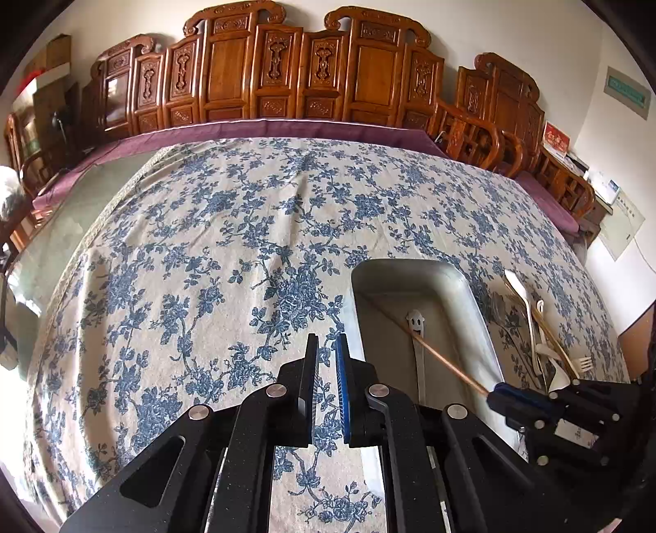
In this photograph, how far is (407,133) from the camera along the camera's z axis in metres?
1.002

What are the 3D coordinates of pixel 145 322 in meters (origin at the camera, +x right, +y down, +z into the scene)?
(-0.194, 0.046, 0.216)

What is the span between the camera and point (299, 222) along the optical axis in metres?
0.335

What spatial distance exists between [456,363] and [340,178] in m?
0.346

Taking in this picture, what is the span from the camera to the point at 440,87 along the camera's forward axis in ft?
2.965

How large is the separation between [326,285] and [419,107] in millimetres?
1202

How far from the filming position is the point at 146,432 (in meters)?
0.148

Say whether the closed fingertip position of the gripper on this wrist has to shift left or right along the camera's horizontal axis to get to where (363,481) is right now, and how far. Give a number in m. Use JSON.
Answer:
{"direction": "right", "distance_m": 0.029}

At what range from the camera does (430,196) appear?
0.428 meters

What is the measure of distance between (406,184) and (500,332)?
1.034 feet

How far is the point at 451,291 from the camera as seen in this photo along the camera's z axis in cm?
24.5

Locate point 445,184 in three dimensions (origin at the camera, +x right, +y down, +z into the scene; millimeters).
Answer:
(254, -203, 473)

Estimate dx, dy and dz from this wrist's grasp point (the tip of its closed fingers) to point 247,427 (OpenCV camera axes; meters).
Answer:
(-0.022, 0.006, -0.073)

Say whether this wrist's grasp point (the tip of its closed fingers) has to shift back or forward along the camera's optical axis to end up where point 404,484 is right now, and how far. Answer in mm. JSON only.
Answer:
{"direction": "back", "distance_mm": 91}

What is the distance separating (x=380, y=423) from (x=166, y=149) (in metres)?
0.694

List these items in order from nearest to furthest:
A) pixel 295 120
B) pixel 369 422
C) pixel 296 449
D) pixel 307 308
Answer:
pixel 369 422
pixel 296 449
pixel 307 308
pixel 295 120

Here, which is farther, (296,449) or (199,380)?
(199,380)

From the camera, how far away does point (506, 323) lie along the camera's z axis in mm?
264

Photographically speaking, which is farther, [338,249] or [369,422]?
[338,249]

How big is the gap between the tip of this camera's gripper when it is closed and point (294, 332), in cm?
10.9

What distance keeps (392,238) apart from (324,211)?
0.338 ft

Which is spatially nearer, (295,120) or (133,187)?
(133,187)

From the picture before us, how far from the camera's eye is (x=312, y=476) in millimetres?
153

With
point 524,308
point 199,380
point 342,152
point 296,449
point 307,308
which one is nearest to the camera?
point 296,449

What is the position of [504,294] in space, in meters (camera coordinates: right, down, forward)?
(0.252, 0.022, 0.295)

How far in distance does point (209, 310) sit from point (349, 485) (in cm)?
20.9

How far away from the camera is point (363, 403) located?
74 millimetres
